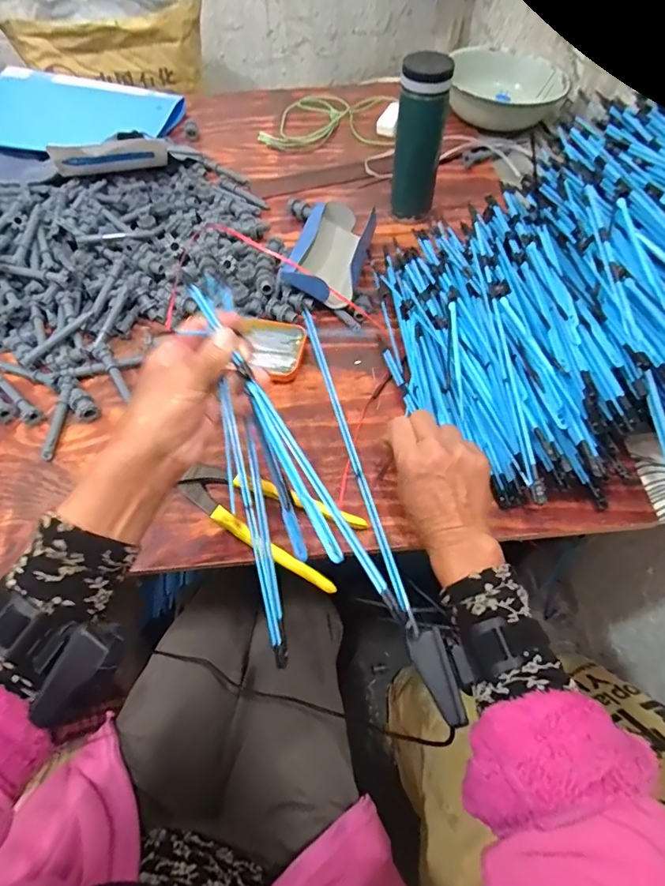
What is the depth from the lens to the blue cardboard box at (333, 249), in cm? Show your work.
Edges: (345, 205), (313, 299)
Actual size across the view ~ 12.8 cm
Size in pixels = sqrt((345 - 313)**2 + (299 - 205)**2) = 99 px
Focal length ~ 480 px
Depth = focal length * actual size / size in pixels = 480 * 12.8 / 99 = 62.1 cm
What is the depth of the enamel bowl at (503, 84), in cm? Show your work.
Edges: (449, 90), (569, 90)
Actual size across the view ~ 21.0 cm
Size in pixels = 569 - 449 = 120 px
Depth = focal length * actual size / size in pixels = 480 * 21.0 / 120 = 84.0 cm
